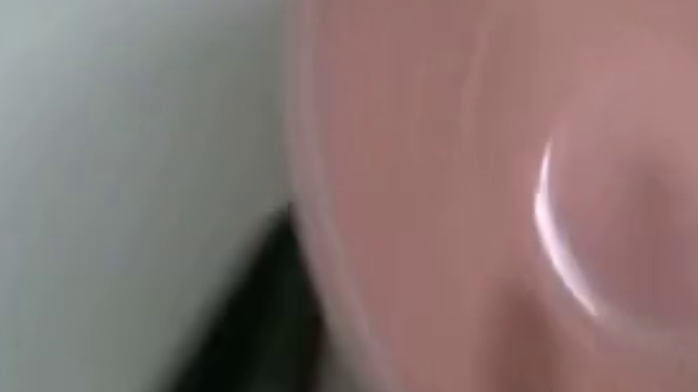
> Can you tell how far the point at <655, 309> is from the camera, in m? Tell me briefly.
The estimated depth of the point at <655, 309> from the camera is 0.164 meters.
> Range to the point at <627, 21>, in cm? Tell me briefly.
The z-distance from the camera to the point at <627, 21> is 17.1 centimeters.
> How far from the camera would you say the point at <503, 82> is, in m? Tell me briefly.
Relative to the camera, the point at <503, 82> sits at a depth of 0.161 meters.
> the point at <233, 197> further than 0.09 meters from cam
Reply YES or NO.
YES
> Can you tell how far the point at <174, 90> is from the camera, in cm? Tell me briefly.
The point at <174, 90> lies at roughly 17.2 centimeters from the camera.
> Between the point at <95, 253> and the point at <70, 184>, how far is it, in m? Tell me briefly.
As the crow flies, the point at <70, 184> to the point at <95, 253> is 0.015 meters.
